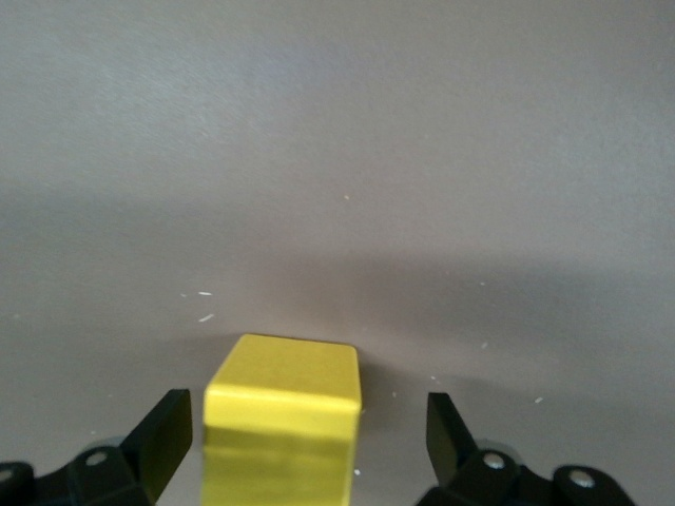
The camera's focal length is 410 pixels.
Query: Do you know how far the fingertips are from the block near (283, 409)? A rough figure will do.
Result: 4 cm
